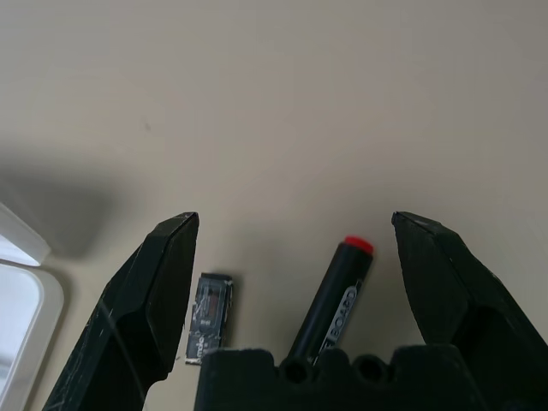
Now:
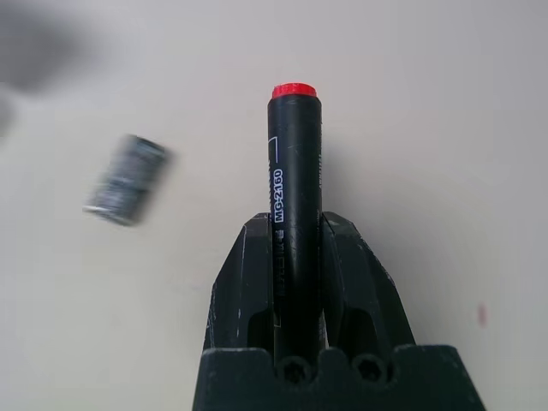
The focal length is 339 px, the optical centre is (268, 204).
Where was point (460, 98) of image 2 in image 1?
[470, 106]
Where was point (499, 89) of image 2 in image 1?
[505, 82]
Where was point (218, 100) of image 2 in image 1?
[232, 198]
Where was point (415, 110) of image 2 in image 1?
[431, 135]
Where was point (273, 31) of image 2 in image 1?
[260, 108]
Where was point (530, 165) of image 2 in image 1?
out of view
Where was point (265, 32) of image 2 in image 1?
[253, 112]
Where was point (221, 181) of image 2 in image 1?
[265, 283]
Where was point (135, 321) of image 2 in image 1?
out of view
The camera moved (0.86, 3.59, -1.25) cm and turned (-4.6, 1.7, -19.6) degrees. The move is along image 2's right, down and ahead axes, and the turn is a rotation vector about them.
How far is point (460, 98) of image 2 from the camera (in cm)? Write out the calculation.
In image 1: (470, 106)
Lens distortion: small
Without the rotation = (470, 106) rotated by (4.6, -1.7, 19.6) degrees = (486, 151)
Disparity in y = 151 − 98 = 53 px
Pixels from centre = 151 − 204 = -53 px
Depth = (focal length × move down − pixels from centre × move ahead) ÷ disparity = (339 × 3.59 − (-53) × (-1.25)) ÷ 53 = (1217.01 − 66.25) ÷ 53 = 1150.76 ÷ 53 = 21.7 cm
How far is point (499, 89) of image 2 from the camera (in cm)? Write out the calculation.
In image 1: (505, 82)
Lens distortion: small
Without the rotation = (505, 82) rotated by (4.6, -1.7, 19.6) degrees = (527, 140)
Disparity in y = 140 − 89 = 51 px
Pixels from centre = 140 − 204 = -64 px
Depth = (focal length × move down − pixels from centre × move ahead) ÷ disparity = (339 × 3.59 − (-64) × (-1.25)) ÷ 51 = (1217.01 − 80) ÷ 51 = 1137.01 ÷ 51 = 22.3 cm
